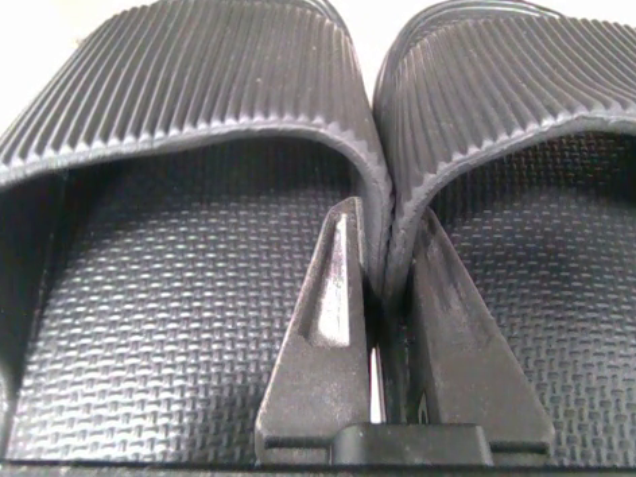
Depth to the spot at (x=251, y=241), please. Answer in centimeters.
I'd estimate 14.2 centimeters.
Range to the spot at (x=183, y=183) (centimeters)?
Maybe 14.5 centimeters.
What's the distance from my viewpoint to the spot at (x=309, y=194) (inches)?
Roughly 5.7 inches.
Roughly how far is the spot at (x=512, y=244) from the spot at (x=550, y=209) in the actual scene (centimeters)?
About 2.0 centimeters.
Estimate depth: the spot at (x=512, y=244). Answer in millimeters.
Approximately 143 millimeters.
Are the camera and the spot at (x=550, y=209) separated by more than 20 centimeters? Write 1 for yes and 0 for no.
0
